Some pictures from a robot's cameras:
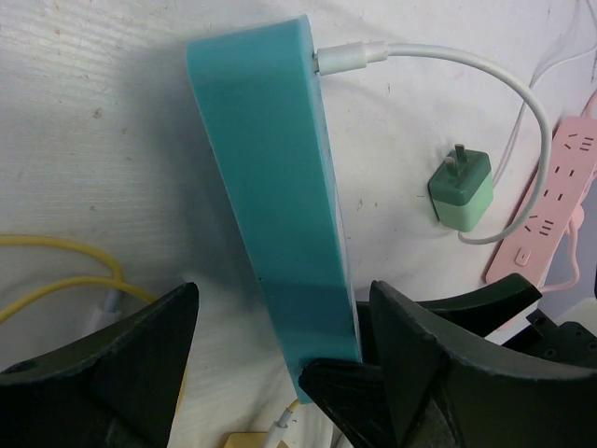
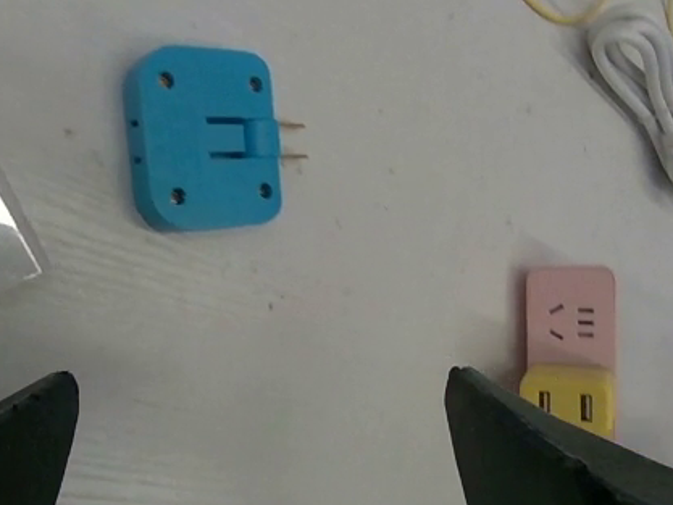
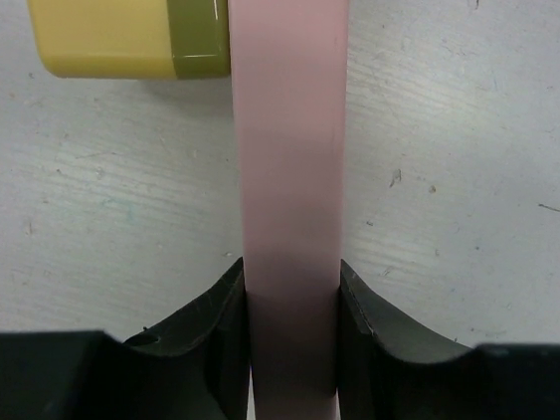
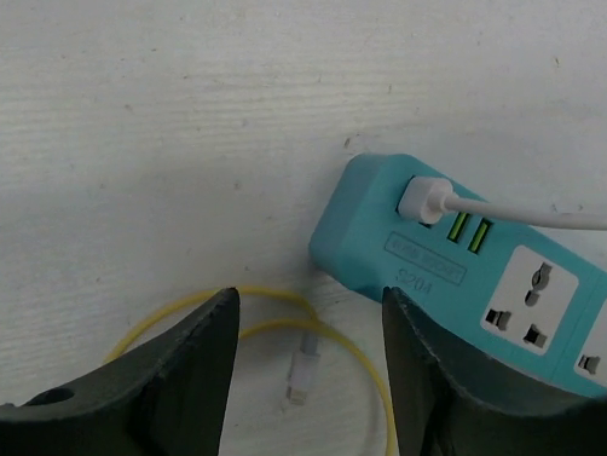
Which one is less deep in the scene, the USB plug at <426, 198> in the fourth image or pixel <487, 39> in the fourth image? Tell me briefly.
The USB plug at <426, 198> in the fourth image, it seems.
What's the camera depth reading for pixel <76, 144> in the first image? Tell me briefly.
Its depth is about 11.2 cm.
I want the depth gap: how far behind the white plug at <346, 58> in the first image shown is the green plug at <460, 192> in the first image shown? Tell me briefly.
Looks like 11.5 cm.
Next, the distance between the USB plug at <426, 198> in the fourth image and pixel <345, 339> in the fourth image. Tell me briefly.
About 7.3 cm apart.
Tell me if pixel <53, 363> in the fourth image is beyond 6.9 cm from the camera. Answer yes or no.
Yes.
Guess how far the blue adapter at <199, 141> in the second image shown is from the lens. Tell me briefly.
The camera is 22.0 cm from the blue adapter at <199, 141> in the second image shown.
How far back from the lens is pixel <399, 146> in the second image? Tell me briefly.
The camera is 30.0 cm from pixel <399, 146> in the second image.
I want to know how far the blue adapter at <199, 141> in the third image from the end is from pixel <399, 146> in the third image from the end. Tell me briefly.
It comes to 11.3 cm.
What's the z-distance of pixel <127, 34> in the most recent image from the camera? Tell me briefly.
About 15.7 cm from the camera.
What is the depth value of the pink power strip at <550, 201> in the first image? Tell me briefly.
Its depth is about 36.0 cm.
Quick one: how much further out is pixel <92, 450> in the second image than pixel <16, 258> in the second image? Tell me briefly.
3.6 cm more distance.
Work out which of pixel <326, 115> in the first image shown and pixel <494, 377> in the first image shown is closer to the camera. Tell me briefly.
Pixel <494, 377> in the first image shown is closer.
